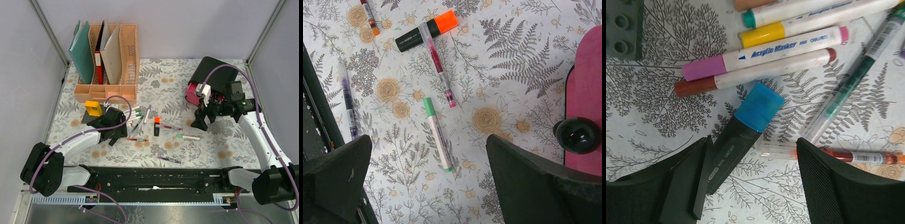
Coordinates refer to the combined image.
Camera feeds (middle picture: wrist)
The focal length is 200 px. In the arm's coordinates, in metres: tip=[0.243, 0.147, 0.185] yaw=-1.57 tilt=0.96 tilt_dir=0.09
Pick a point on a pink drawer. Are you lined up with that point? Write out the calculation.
Pink drawer: at (598, 84)
Where the gripper would land if lowered straight down: (444, 133)
Offset right in the picture ≈ 0.130 m
Offset up in the picture ≈ 0.042 m
Picture right, in the arm's axes = (cos(yaw), sin(yaw)) = (cos(-1.57), sin(-1.57)) = (0.001, -1.000)
Picture up, in the arm's axes = (-sin(yaw), cos(yaw)) = (1.000, 0.001)
Move = offset right × picture right + offset up × picture up = 0.130 × (0.001, -1.000) + 0.042 × (1.000, 0.001) = (0.042, -0.130) m
Target = tip + move = (0.243, 0.147) + (0.042, -0.130) = (0.285, 0.017) m
Distance to move = √(0.042² + (-0.130)²) = 0.137 m
Lined up (within 0.02 m)? 0.137 ≥ 0.02, so no
